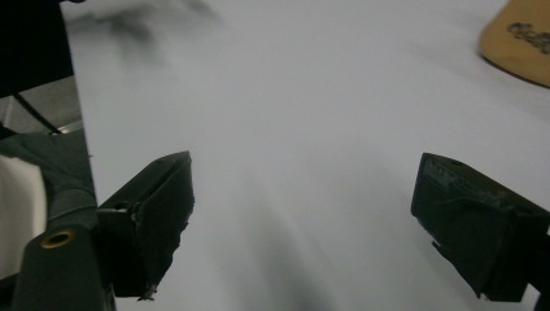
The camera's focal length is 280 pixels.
Question: What is the depth value of the spot at pixel (36, 226), in centimeters? Digits only.
Answer: 22.8

Question: How far would I have to move to get from the spot at pixel (228, 86) to the spot at pixel (36, 226) in a straight line, in centimeters? Digits only.
Answer: 19.7

Question: How far is it from the spot at pixel (336, 161) over to the spot at pixel (415, 196), in centimeters? Digits only.
Answer: 9.6

Question: Work out how far the spot at pixel (518, 237) is from the camera's viewpoint. Report lengths in centimeters. Digits only.
Answer: 6.2

Question: What's the camera depth reading for the spot at pixel (524, 217), in centimeters? Digits only.
Answer: 6.1

